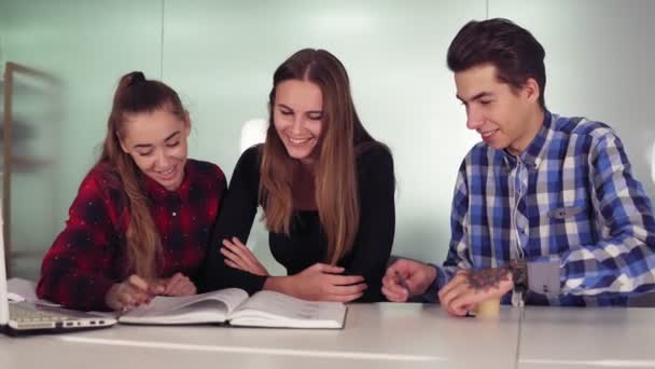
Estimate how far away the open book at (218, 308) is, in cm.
143.8
